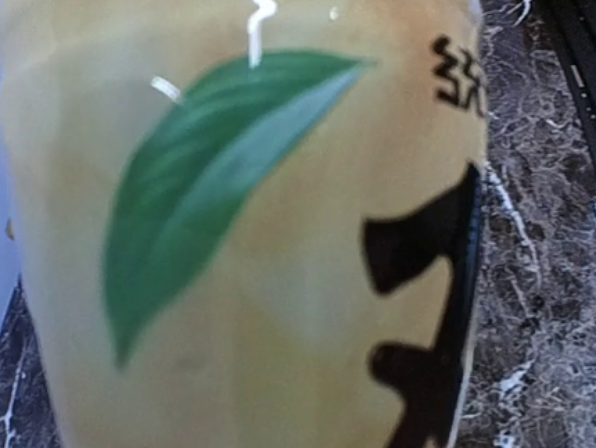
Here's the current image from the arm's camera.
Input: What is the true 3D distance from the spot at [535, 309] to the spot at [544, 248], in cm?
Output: Around 5cm, point to point.
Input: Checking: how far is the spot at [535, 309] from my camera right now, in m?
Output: Its depth is about 0.30m.
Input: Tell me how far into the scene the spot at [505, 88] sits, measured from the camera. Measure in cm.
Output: It's about 40cm away.
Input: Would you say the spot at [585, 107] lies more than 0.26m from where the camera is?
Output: yes
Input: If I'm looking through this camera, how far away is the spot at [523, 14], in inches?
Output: 17in, roughly.
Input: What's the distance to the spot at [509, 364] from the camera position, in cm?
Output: That's 29cm.
